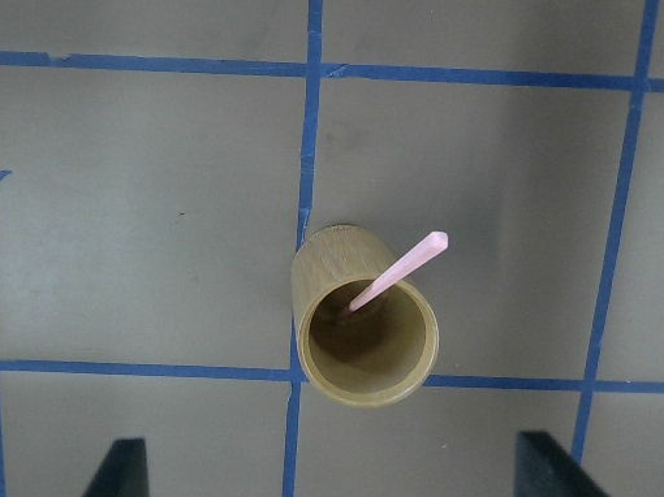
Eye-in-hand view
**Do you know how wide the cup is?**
7.8 centimetres.

